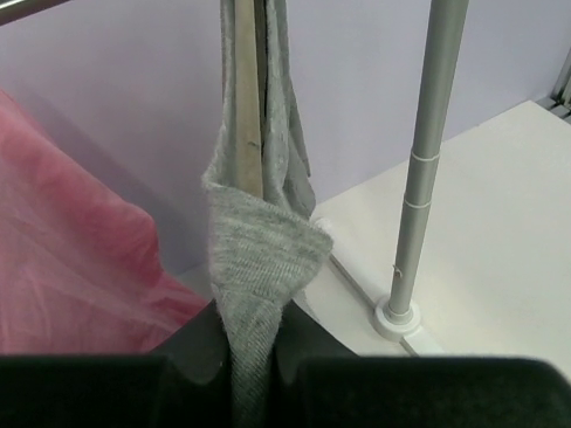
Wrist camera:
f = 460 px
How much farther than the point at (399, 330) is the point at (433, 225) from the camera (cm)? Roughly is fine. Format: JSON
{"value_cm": 13}
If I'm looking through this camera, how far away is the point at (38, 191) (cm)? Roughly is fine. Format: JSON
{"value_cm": 29}
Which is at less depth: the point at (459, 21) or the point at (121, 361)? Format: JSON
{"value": "point at (121, 361)"}
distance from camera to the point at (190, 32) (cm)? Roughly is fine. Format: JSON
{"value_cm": 44}
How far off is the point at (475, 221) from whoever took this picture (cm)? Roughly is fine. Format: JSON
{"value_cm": 68}
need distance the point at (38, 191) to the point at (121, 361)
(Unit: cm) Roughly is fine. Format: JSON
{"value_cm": 29}
